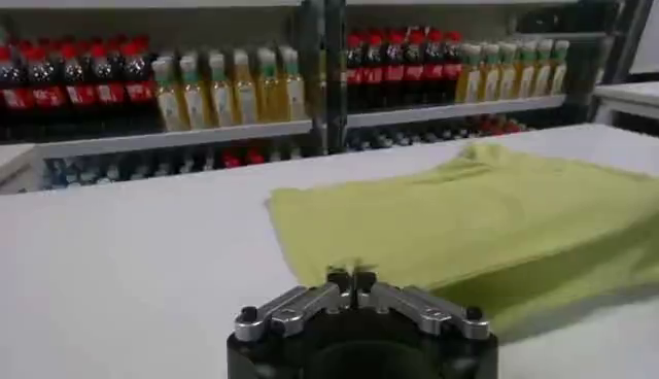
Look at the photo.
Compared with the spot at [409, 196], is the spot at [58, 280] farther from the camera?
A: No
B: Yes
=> A
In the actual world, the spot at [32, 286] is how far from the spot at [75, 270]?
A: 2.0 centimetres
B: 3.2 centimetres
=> B
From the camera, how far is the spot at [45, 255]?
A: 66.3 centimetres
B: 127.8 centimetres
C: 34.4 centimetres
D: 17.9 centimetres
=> C
